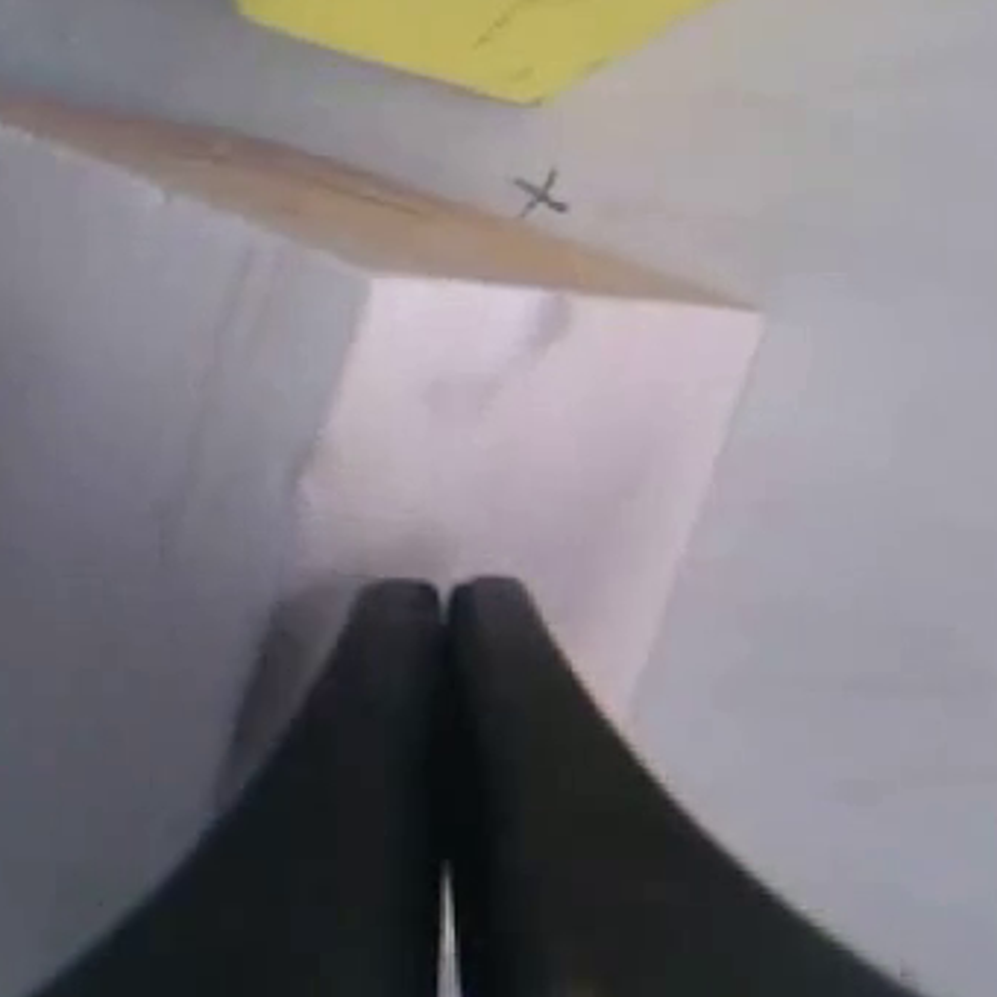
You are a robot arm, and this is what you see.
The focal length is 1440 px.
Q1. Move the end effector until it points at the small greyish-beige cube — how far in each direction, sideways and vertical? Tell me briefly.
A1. Jog 2.7 cm to the left and 2.1 cm up.

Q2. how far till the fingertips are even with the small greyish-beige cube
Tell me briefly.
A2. Close to 1.7 cm.

